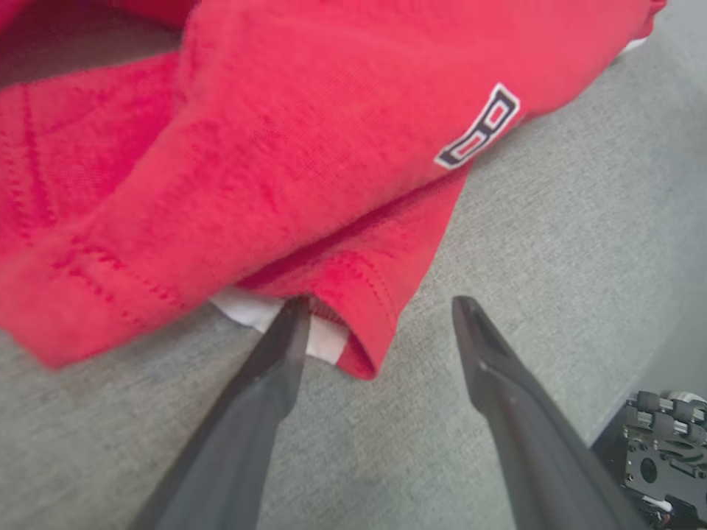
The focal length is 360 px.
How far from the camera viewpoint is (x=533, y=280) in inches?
5.21

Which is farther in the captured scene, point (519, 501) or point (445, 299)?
point (445, 299)

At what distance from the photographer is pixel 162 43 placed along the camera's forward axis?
110mm

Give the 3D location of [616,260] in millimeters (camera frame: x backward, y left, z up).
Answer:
(-151, -118, 2)

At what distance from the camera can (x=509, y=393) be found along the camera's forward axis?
0.224ft

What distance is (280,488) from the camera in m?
0.093

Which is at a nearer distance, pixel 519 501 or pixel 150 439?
pixel 519 501

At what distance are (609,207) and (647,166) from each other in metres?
0.047

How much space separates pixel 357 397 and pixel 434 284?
4.4cm

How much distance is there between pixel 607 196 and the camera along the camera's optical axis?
15.9cm

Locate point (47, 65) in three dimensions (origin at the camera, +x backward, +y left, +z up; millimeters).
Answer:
(-98, 78, 51)

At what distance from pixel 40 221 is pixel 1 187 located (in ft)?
0.034

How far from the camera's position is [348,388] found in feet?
0.343

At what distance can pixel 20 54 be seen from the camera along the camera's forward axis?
9.7 cm

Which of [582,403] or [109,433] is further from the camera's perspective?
[582,403]

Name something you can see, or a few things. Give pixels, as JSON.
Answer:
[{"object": "shorts", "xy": [288, 133]}]

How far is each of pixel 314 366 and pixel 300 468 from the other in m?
0.027

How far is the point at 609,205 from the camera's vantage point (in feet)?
0.515
